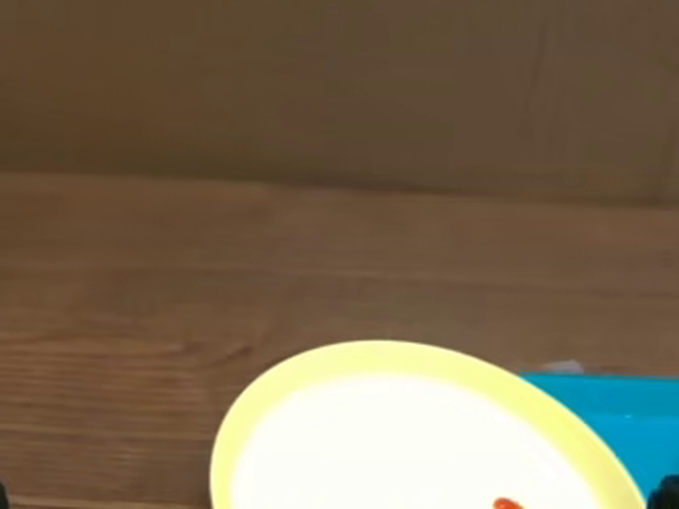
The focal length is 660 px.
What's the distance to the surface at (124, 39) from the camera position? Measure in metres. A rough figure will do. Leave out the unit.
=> 0.56
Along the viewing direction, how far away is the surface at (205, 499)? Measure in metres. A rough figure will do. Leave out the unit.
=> 0.30
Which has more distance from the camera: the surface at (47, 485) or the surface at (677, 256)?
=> surface at (677, 256)
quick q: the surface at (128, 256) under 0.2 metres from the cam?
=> nope
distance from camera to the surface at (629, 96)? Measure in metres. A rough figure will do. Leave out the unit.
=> 0.58
